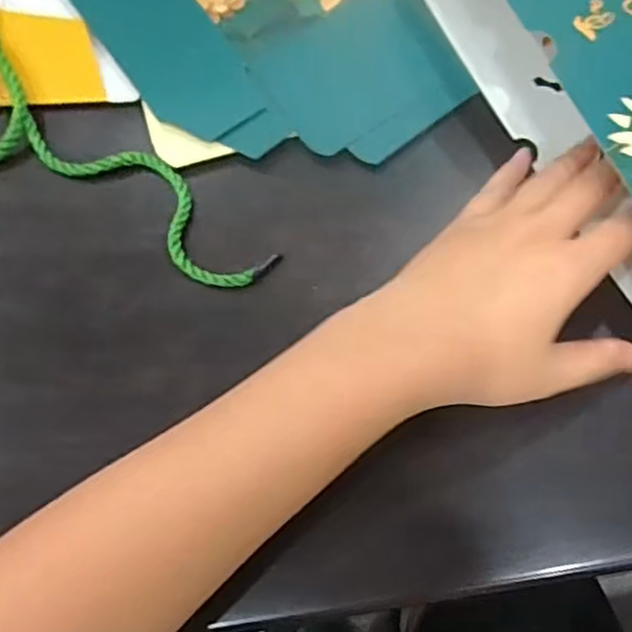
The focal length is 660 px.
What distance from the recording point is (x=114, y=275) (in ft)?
1.219

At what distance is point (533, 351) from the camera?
262 millimetres

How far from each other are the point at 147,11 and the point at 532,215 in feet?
0.782

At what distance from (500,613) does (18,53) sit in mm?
463

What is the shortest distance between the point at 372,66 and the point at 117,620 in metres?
0.296

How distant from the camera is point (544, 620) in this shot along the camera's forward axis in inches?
18.04

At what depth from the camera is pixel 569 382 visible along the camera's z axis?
0.277 metres

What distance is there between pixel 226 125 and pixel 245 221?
0.052 m

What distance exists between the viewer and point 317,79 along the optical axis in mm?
384

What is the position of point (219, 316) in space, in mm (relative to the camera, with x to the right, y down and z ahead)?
(-41, 3, 356)

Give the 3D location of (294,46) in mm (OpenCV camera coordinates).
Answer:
(-3, -140, 391)

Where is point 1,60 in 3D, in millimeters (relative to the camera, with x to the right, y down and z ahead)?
(-148, -124, 415)

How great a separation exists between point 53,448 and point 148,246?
4.23 inches

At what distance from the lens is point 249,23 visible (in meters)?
0.398

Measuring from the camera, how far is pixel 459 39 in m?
0.375

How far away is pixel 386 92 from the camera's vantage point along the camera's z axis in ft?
1.240

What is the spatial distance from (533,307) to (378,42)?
196mm

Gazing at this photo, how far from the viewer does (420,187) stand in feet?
1.179
